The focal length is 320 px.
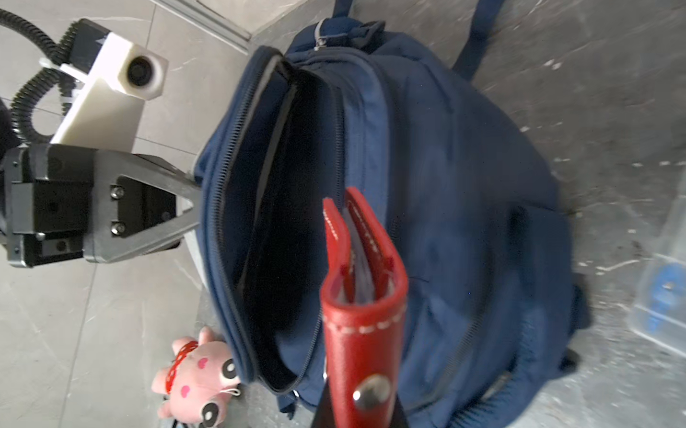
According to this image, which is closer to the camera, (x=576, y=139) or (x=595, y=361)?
(x=595, y=361)

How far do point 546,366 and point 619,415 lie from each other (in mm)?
61

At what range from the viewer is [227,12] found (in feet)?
2.342

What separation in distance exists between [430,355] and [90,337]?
2.440 feet

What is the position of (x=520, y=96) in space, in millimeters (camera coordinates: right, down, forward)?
(154, -96, 268)

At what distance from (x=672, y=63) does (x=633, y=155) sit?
60 millimetres

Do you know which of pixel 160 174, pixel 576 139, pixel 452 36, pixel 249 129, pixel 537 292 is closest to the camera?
pixel 249 129

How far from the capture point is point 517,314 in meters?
0.188

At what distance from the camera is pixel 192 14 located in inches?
27.84

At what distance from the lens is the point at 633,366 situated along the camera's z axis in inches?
7.66

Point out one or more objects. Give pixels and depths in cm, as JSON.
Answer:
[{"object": "pink plush toy", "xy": [197, 377], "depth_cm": 49.2}]

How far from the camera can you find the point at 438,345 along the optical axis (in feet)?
0.558

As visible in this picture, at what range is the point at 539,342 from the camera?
0.185 meters

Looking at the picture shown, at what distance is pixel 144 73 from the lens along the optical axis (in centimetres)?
22.0

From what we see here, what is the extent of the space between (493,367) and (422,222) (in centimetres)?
10.2

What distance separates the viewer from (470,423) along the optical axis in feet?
0.666

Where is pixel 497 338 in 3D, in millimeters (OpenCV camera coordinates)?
(89, 68, 184)

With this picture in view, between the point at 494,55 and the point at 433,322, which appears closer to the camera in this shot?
the point at 433,322
